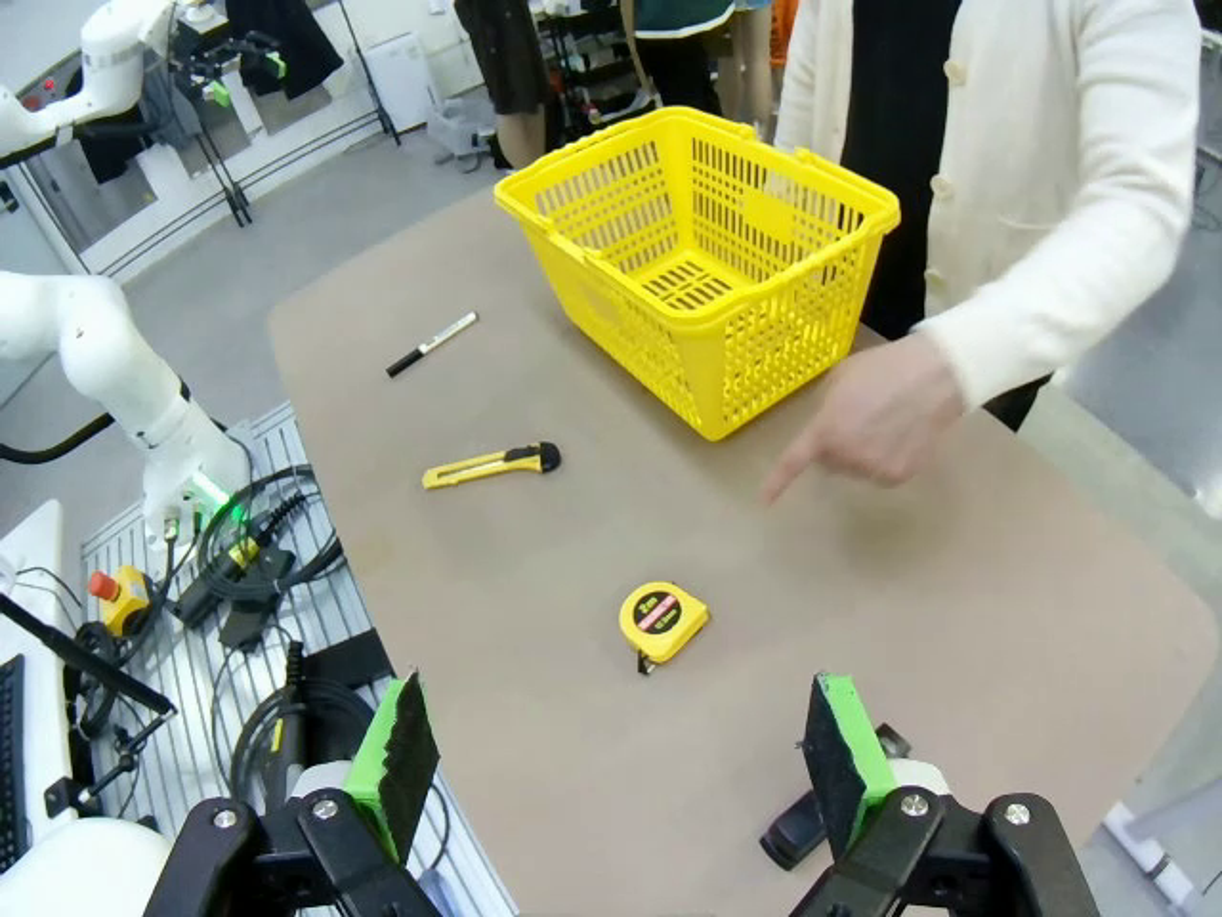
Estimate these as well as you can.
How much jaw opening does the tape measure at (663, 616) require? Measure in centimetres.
5.8 centimetres
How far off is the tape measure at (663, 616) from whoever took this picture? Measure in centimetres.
53.3 centimetres
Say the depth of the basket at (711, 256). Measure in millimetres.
821 millimetres
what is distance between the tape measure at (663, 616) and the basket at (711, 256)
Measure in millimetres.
483 millimetres
